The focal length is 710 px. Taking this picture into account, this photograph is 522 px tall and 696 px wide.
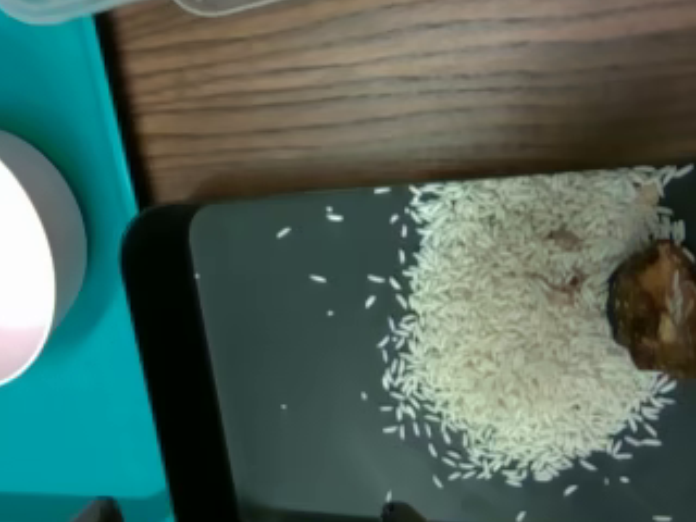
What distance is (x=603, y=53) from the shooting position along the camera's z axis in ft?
0.815

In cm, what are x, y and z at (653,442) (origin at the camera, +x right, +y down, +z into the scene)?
(11.3, 6.8, 28.0)

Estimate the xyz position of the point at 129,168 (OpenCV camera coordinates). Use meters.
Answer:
(-0.090, -0.038, 0.282)

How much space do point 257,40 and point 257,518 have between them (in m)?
0.218

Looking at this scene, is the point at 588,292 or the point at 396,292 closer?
the point at 588,292

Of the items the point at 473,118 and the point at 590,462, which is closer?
the point at 473,118

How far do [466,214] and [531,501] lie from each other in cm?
12.3

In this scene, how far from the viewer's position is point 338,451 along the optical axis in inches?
12.27

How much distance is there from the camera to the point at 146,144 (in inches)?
11.49

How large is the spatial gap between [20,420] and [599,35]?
0.315 meters

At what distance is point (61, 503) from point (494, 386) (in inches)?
9.20

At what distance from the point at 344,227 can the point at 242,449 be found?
0.119 m

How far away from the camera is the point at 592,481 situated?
0.952 ft

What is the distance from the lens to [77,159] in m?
0.298

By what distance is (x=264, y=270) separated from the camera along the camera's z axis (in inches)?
11.59

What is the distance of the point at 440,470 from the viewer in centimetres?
30.3

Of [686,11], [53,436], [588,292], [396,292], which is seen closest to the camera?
[686,11]

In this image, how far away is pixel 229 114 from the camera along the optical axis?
11.05 inches

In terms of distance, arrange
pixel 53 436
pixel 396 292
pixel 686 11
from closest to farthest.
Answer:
pixel 686 11
pixel 396 292
pixel 53 436

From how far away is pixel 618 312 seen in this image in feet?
0.821

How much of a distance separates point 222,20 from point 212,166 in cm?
5.7

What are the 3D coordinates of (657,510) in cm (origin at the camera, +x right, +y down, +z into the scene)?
(11.8, 9.6, 28.8)

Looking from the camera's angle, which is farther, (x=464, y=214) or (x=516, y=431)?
(x=516, y=431)
